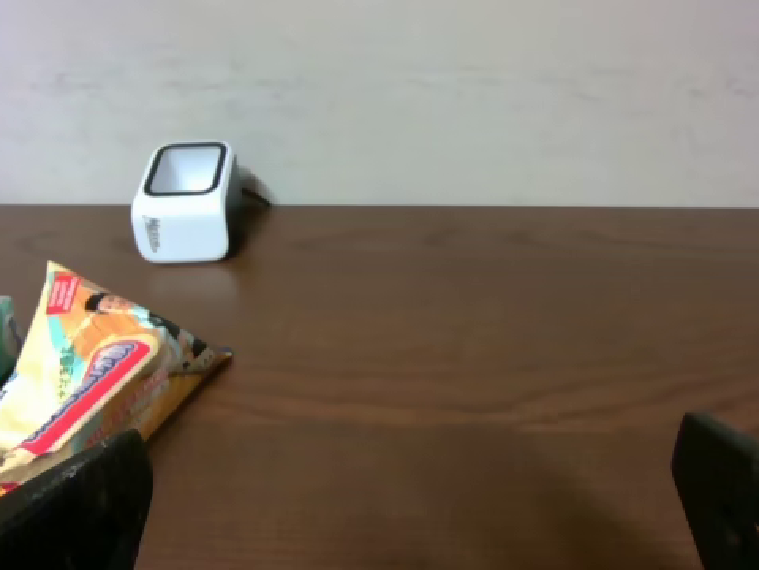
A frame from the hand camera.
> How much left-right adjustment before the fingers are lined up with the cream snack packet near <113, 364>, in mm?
Measured left/right from the fingertips, the cream snack packet near <113, 364> sits 162 millimeters left.
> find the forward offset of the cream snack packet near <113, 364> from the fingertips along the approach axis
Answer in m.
Along where the gripper points, the separation between its tips and the cream snack packet near <113, 364> is 0.166 meters.
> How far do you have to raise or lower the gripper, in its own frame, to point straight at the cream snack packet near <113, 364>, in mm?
The TCP, moving up or down in gripper coordinates to center on the cream snack packet near <113, 364>, needs to go 88 millimeters down.
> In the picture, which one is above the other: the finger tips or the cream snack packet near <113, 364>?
In the picture, the cream snack packet near <113, 364> is above the finger tips.
